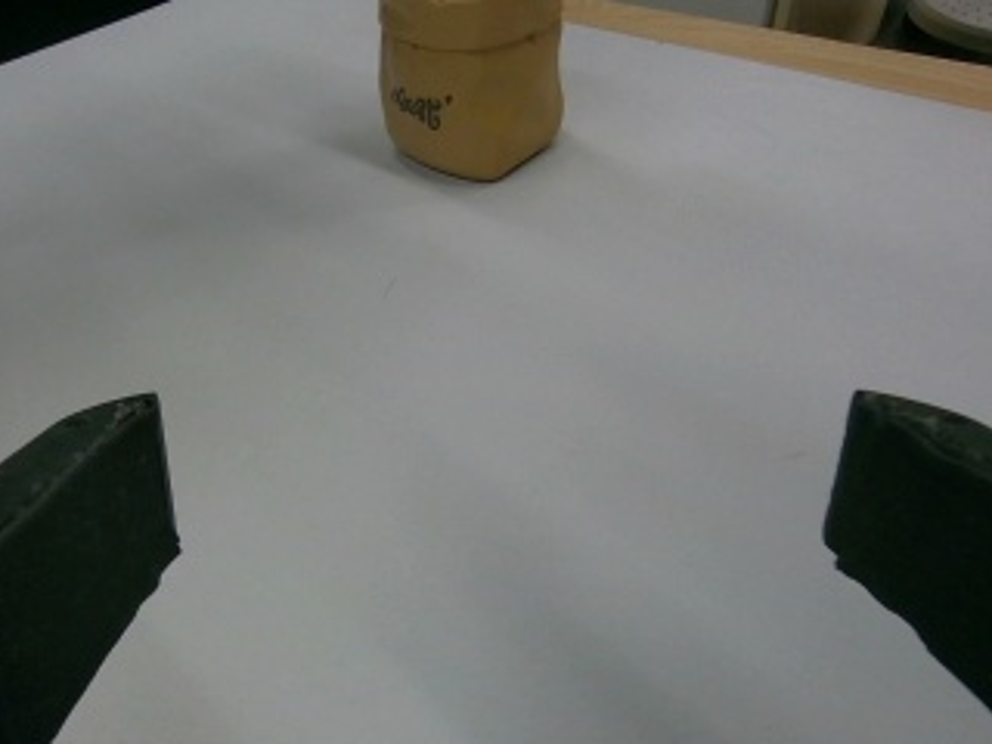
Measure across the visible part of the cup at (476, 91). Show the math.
Physical span ≈ 7.7 cm
Endpoints: (382, 91), (559, 91)
Span in the image = 559 − 382 = 177 px
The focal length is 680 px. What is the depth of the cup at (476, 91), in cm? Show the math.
Distance = focal length × physical span ÷ span in the image = 680 × 7.7 ÷ 177 = 29.6 cm
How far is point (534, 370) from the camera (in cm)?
21.6
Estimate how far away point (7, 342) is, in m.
0.263
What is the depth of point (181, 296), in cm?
27.0
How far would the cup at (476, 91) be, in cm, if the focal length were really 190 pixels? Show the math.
Distance = focal length × physical span ÷ span in the image = 190 × 7.7 ÷ 177 = 8.3 cm
